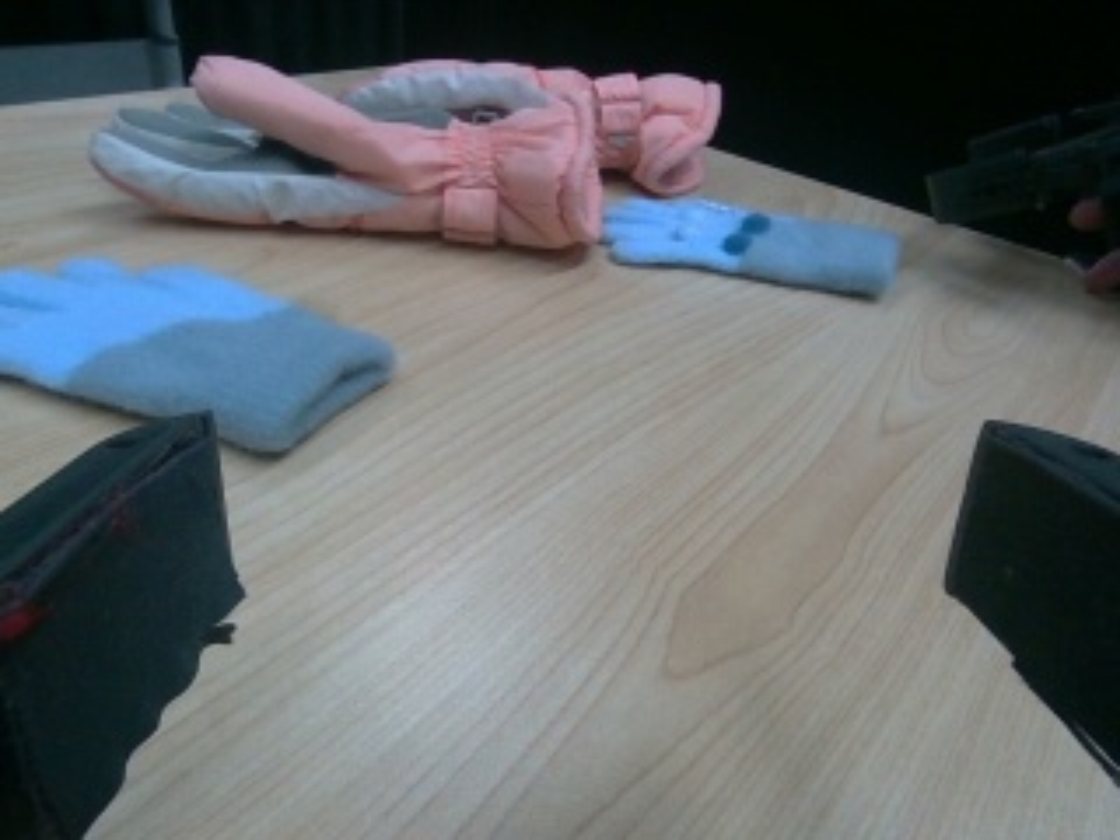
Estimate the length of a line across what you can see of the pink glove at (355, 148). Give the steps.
Physical size ≈ 19.3 cm
Opposite edges: (107, 129), (592, 167)
Apparent size = √((592 − 107)² + (167 − 129)²) = 486 px
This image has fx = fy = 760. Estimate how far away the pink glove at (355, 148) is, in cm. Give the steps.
Distance = focal length × physical size ÷ apparent size = 760 × 19.3 ÷ 486 = 30.2 cm
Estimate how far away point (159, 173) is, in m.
0.294
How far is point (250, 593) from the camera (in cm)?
16.2
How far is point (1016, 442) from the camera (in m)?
0.080
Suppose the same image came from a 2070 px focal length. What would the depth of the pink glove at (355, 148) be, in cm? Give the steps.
Distance = focal length × physical size ÷ apparent size = 2070 × 19.3 ÷ 486 = 82.2 cm
